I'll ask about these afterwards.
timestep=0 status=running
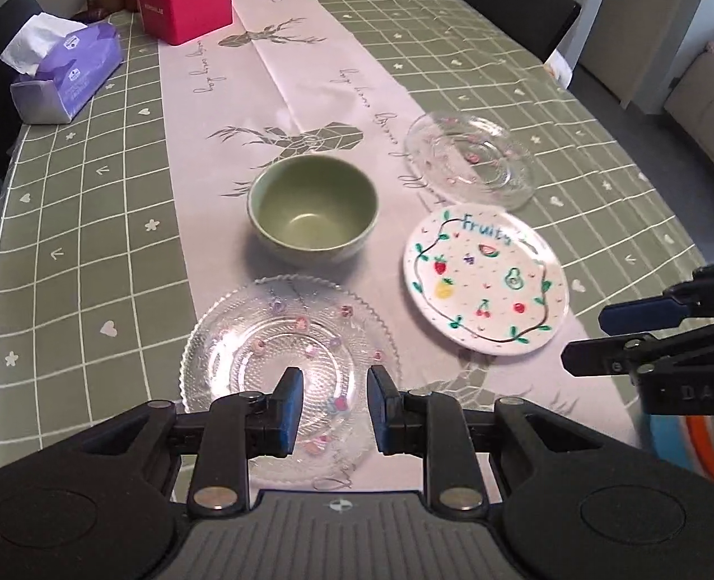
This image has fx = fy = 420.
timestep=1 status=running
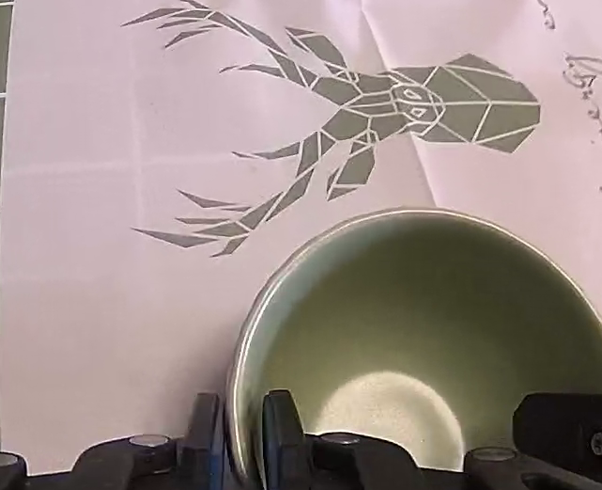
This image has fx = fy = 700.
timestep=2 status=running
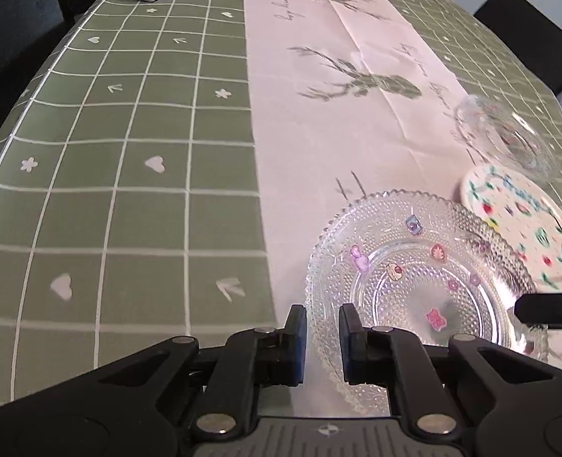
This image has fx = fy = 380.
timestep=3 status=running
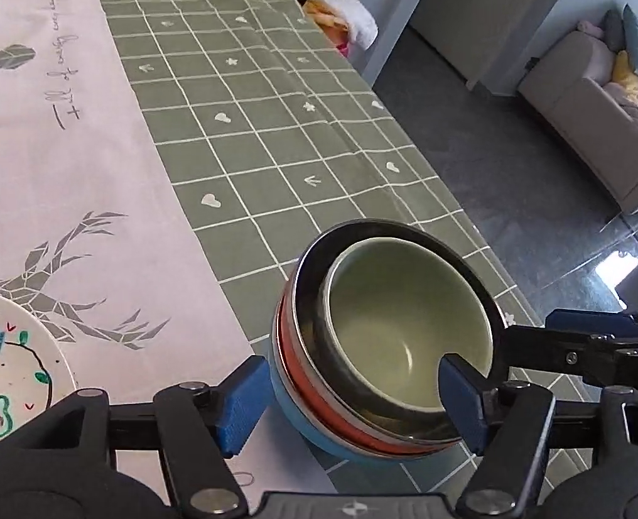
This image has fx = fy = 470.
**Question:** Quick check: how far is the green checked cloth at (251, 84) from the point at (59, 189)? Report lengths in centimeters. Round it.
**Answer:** 24 cm

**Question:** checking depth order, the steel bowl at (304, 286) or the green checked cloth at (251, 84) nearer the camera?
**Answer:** the steel bowl

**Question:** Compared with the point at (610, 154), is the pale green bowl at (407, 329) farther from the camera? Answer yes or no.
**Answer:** no

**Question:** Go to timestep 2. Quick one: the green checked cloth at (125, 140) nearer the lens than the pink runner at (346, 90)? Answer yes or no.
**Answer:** yes

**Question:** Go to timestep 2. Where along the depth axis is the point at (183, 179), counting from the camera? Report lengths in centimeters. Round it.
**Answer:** 25 cm

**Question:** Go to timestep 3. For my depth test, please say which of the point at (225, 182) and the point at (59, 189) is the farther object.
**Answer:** the point at (225, 182)

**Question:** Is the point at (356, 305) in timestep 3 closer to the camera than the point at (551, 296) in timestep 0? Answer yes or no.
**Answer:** yes

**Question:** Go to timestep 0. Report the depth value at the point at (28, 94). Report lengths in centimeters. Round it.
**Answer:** 37 cm

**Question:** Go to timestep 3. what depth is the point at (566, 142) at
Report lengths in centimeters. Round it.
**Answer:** 233 cm

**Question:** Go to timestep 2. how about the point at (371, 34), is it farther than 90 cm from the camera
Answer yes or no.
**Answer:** no

